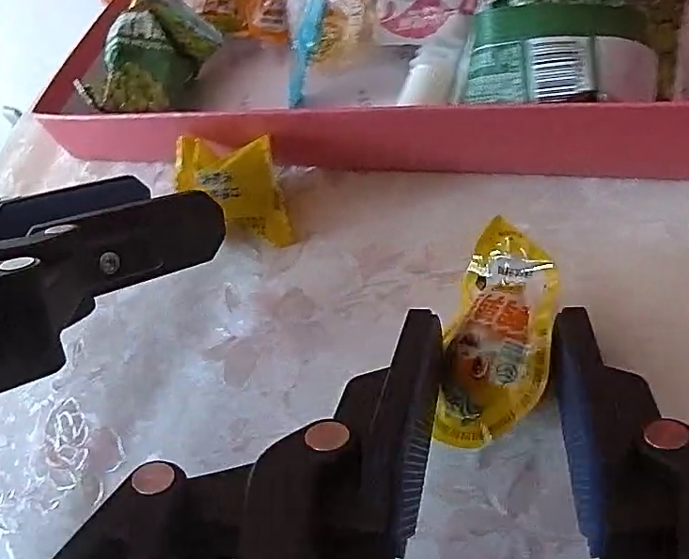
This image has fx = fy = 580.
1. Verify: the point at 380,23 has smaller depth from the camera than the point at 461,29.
No
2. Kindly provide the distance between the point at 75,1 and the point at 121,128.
I get 415 mm.
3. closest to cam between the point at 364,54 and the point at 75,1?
That would be the point at 364,54.
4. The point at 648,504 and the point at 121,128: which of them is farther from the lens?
The point at 121,128.
